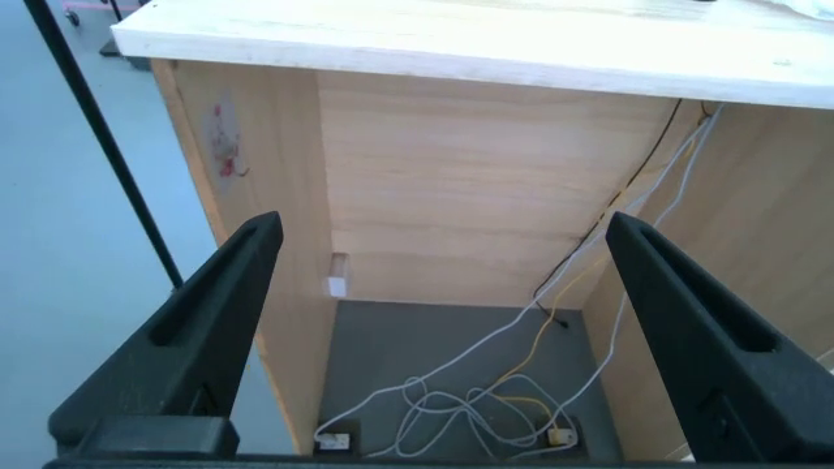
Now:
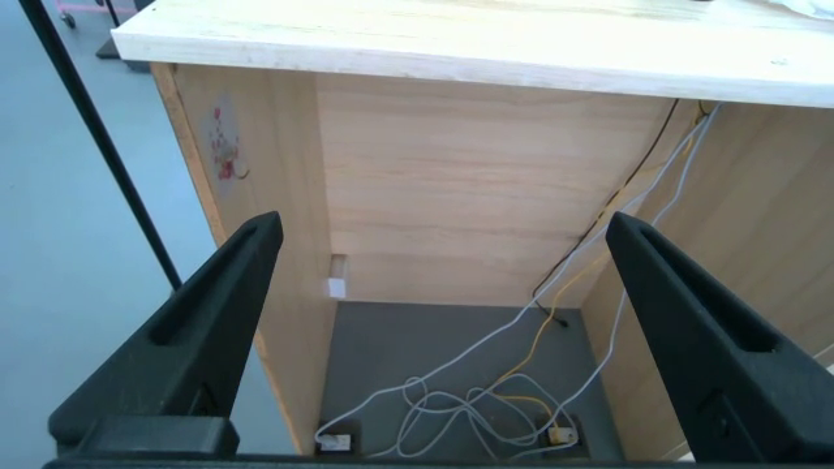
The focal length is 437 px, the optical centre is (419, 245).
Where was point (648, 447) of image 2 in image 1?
[647, 449]
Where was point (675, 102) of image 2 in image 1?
[678, 103]
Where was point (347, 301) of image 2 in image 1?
[347, 300]
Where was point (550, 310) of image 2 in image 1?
[551, 311]
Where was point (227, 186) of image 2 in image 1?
[227, 184]
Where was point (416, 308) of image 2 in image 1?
[416, 307]
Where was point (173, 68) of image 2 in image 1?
[174, 64]
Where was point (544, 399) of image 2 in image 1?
[543, 400]
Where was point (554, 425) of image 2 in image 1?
[553, 426]
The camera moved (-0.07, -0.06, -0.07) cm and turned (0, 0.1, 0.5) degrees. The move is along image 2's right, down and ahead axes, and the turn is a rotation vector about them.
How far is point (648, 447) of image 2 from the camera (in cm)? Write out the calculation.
Match in image 1: (647, 449)
Lens distortion: small
Corrected for the turn = (647, 449) rotated by (0, -0.1, -0.5) degrees = (648, 447)
Disparity in x = 648 − 648 = 0 px, too small to triangulate
Depth ≈ 98.2 cm
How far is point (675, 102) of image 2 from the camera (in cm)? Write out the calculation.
Match in image 1: (678, 103)
Lens distortion: small
Corrected for the turn = (678, 103) rotated by (0, -0.1, -0.5) degrees = (676, 101)
Disparity in x = 676 − 675 = 1 px, too small to triangulate
Depth ≈ 83.1 cm
